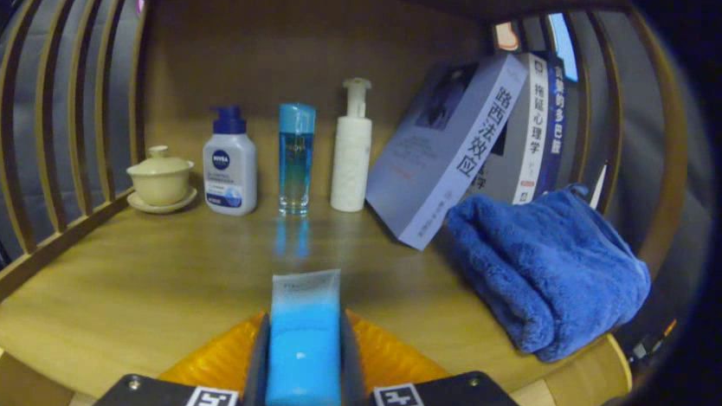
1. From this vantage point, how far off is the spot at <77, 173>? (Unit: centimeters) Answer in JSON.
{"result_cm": 16.9}
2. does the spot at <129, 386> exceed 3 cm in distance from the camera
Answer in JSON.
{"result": true}
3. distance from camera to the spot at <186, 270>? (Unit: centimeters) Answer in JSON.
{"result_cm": 18.1}
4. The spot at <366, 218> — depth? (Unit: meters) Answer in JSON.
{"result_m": 0.336}
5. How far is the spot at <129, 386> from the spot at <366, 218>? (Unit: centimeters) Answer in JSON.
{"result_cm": 30.4}
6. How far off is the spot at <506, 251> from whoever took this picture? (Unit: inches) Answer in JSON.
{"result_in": 7.1}
